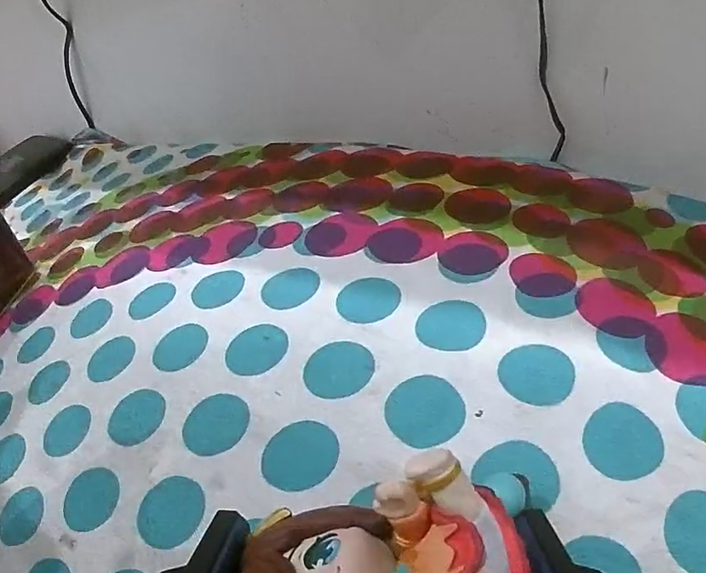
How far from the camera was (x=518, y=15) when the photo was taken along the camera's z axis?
0.212 m

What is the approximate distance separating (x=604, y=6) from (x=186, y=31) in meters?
0.255

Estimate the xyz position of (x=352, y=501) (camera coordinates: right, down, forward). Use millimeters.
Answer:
(-1, 57, 131)

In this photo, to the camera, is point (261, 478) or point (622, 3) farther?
point (622, 3)

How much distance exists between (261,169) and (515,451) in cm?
22.9

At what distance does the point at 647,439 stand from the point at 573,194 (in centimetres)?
13.2

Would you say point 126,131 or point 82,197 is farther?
point 126,131

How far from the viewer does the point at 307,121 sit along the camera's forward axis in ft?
1.042

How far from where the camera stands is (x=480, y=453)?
13.4 centimetres

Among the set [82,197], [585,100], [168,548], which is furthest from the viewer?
[82,197]

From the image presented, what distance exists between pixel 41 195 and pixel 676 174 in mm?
452

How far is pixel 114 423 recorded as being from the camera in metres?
0.173

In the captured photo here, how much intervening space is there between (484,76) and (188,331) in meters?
0.182

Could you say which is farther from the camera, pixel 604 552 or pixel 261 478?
pixel 261 478

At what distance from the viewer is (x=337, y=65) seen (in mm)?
281

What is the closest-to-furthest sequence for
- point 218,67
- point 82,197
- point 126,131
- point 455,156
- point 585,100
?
point 585,100 < point 455,156 < point 218,67 < point 82,197 < point 126,131

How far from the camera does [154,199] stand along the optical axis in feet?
1.028

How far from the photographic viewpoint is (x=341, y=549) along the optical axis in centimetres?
8.8

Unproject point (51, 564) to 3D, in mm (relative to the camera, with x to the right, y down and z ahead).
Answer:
(-100, 83, 131)

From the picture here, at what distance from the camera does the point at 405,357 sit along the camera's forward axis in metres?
0.168

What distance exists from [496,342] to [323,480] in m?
0.071

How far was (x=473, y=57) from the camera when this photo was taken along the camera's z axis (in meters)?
0.238

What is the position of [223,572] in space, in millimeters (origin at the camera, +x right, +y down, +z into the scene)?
(-26, 53, 87)
